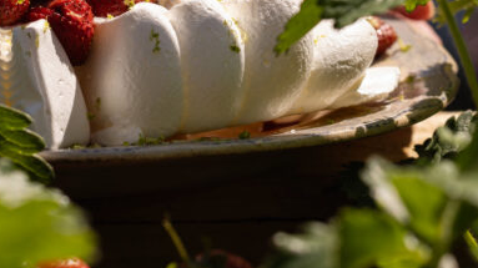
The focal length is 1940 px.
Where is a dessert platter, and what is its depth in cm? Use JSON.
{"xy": [56, 4], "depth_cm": 68.4}
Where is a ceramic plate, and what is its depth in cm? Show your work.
Pixel: (312, 130)
Endpoints: (58, 171), (454, 74)
Size in pixels = sqrt((454 - 58)**2 + (171 - 74)**2) = 408 px
Actual size ~ 14.2 cm
Depth = focal length * actual size / size in pixels = 1940 * 14.2 / 408 = 67.5 cm
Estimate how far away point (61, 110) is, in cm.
64.7
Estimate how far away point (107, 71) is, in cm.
66.9
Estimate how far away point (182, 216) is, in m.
0.654
